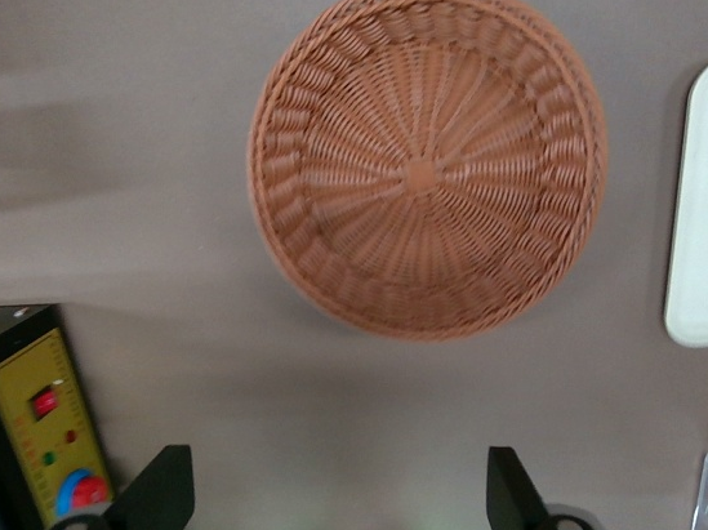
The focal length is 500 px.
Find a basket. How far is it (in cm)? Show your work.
Position in the image: (427, 143)
Edges: (258, 104), (596, 212)
Size in the image = √((596 - 258)² + (212 - 104)²) = 355 px
Real size ≈ 28.5 cm
Depth = focal length · real size / size in the image = 500 · 28.5 / 355 = 40.1 cm
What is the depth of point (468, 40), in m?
0.400
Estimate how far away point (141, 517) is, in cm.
11.6
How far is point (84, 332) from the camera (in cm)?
54.4
